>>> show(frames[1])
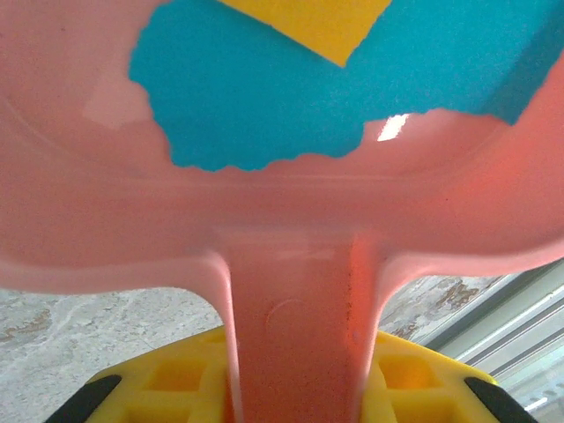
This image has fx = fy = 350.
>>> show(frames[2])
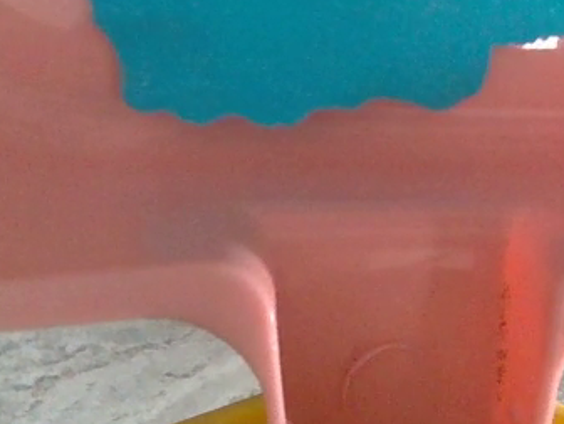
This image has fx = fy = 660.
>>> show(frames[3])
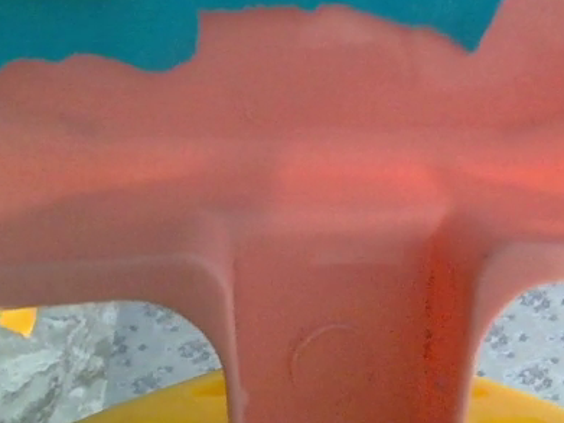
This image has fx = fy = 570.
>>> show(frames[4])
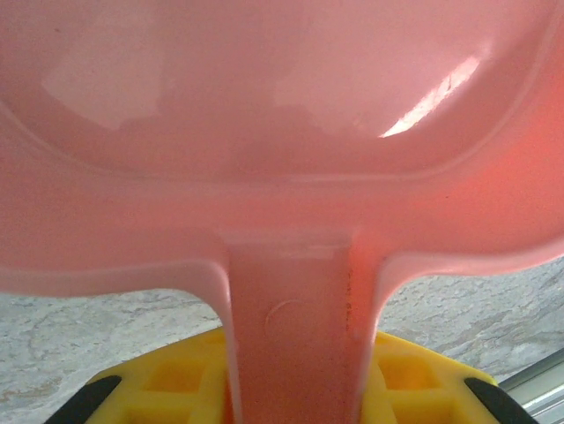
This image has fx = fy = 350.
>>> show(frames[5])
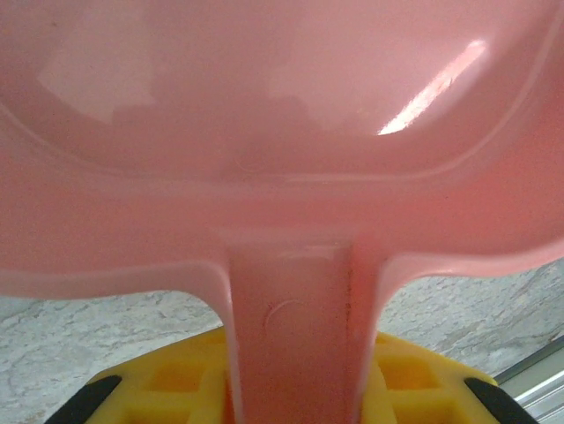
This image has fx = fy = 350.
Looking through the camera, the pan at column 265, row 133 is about 3 inches away.
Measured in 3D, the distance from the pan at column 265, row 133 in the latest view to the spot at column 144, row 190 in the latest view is 1 inch.
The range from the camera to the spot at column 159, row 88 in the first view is 3 inches.
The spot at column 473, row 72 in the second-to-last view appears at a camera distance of 3 inches.
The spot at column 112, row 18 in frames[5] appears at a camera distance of 3 inches.
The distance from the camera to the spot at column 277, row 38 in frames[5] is 3 inches.
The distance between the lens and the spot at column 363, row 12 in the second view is 3 inches.
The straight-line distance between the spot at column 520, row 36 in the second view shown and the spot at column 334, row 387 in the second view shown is 2 inches.
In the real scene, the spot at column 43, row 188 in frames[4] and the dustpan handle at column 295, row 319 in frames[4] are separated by 2 inches, point to point.
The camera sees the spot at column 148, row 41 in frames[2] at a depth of 3 inches.
